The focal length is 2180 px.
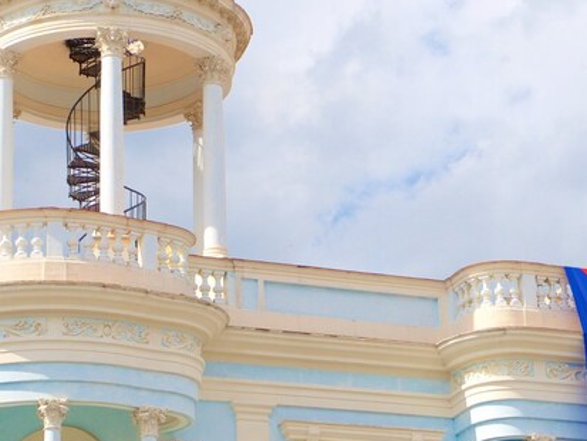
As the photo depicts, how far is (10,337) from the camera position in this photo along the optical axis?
87.3 ft

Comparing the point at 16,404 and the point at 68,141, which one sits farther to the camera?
the point at 68,141

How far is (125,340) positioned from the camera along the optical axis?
26864 millimetres

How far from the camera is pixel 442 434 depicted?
29.4 meters

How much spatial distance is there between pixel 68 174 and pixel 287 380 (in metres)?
7.23

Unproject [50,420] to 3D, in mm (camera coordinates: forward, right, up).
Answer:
(26302, -2907, -2388)

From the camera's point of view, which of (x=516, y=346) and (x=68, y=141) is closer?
(x=516, y=346)

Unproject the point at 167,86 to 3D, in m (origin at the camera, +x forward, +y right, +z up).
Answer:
(34.92, -2.03, 2.15)

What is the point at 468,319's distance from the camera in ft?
97.4

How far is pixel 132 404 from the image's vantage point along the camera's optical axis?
87.7 ft

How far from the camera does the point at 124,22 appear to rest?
105ft

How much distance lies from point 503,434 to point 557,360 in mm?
1284

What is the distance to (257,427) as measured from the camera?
28614 millimetres

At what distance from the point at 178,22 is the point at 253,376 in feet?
20.3

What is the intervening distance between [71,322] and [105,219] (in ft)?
4.86

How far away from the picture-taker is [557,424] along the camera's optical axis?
95.1 feet

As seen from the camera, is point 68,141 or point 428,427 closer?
point 428,427

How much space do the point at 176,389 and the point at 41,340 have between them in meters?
1.83

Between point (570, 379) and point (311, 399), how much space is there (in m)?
3.51

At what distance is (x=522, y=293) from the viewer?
2969 centimetres

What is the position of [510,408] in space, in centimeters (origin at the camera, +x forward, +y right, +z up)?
(2897, 289, -250)
